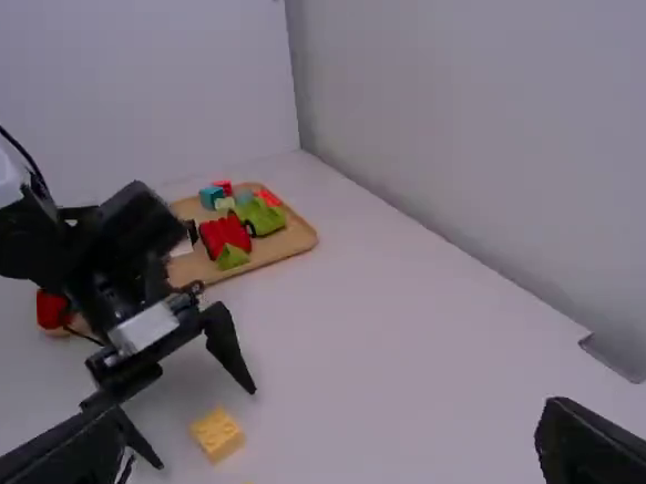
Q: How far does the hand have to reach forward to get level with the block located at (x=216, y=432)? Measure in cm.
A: 20 cm
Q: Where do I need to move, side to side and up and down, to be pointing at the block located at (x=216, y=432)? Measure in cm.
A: left: 10 cm, down: 22 cm
